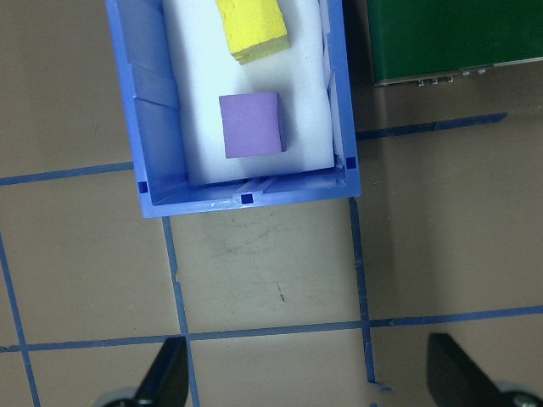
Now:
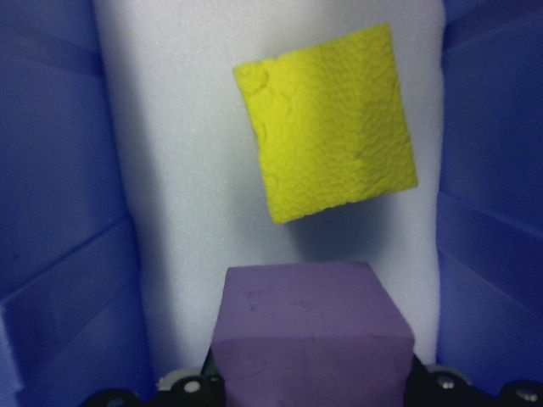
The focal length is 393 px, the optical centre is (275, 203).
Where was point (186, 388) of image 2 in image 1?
on the gripper
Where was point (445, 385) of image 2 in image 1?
on the gripper
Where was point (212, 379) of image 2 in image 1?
on the gripper
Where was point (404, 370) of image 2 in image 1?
on the gripper
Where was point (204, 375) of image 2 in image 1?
on the gripper
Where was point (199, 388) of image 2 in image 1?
on the gripper
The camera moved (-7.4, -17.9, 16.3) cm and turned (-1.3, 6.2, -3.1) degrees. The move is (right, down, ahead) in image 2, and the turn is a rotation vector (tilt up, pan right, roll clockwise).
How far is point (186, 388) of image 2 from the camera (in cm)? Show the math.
Match in image 1: it moves with the camera, so can't triangulate
Depth by eye ≈ 10.9 cm
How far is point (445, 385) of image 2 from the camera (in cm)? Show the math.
Match in image 1: it moves with the camera, so can't triangulate
Depth by eye ≈ 10.9 cm
